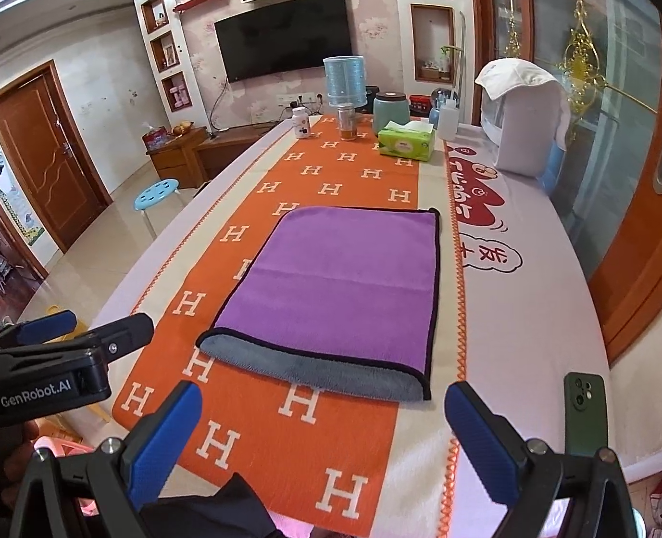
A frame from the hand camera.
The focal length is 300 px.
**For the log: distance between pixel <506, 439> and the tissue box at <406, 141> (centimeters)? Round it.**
73

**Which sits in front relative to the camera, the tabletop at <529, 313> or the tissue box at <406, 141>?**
tabletop

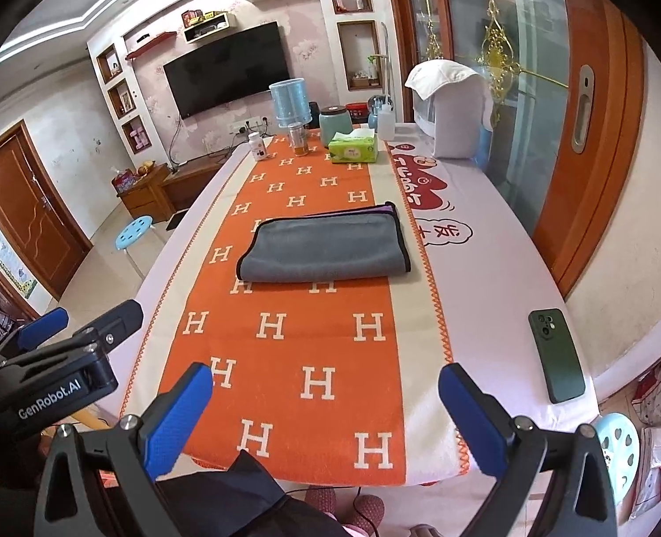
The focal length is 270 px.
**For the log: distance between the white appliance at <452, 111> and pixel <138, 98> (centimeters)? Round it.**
278

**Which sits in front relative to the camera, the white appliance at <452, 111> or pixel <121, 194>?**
white appliance at <452, 111>

